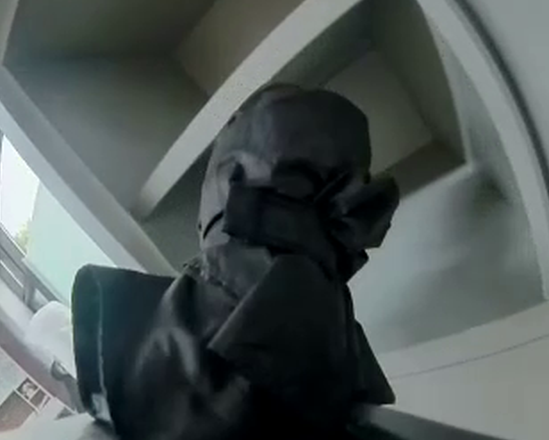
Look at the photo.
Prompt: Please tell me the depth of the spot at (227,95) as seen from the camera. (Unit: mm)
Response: 179

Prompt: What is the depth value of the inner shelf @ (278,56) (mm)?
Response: 161

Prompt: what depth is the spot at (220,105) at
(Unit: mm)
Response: 184

